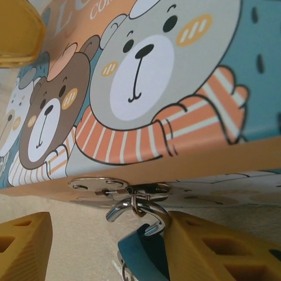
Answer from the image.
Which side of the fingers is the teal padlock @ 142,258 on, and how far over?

Right: 1.5 cm

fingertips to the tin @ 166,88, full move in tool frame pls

Right: 1.2 cm / up: 6.1 cm / back: 2.2 cm

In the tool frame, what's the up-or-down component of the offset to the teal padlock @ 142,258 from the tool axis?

Down: 2.0 cm

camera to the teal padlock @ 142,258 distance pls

10.0 cm

